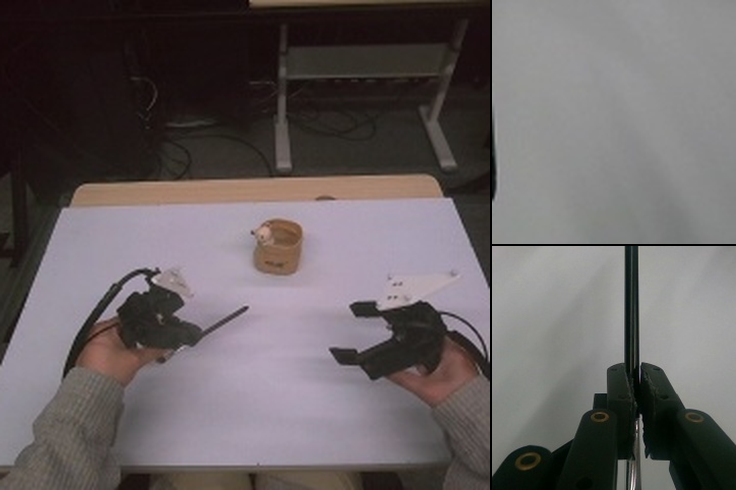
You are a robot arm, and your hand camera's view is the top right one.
Operator: Say the depth of the surface at (550, 5). Report lengths in mm.
Robot: 257 mm
Operator: Say the depth of the surface at (564, 15). Report lengths in mm.
Robot: 252 mm
Operator: i need the depth for the surface at (623, 122)
Report lengths in mm.
Robot: 219 mm
Operator: In this photo, does the surface at (687, 157) lie less than 100 mm from the point the shot was taken from? Reply YES or NO.
Robot: NO
Operator: Find the distance between the surface at (704, 155) and the surface at (623, 122). Report lengths in mm.
Robot: 37 mm
Operator: Could you estimate how far the surface at (722, 150) is from the camera? Report lengths in mm.
Robot: 208 mm
Operator: Depth reading at the surface at (704, 155)? Report lengths in mm.
Robot: 207 mm
